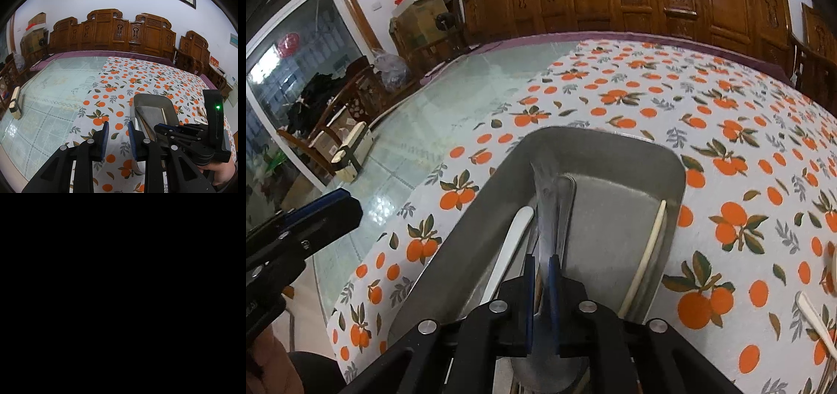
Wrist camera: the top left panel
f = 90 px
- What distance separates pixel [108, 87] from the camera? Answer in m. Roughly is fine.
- About 0.35 meters.
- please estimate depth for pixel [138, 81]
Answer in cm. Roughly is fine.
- About 40 centimeters.
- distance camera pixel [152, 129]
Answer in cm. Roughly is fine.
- About 24 centimeters.
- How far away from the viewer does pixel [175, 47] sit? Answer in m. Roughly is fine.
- About 1.01 meters.
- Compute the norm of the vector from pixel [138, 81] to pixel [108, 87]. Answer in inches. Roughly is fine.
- About 6 inches.
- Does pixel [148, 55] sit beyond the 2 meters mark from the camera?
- No.
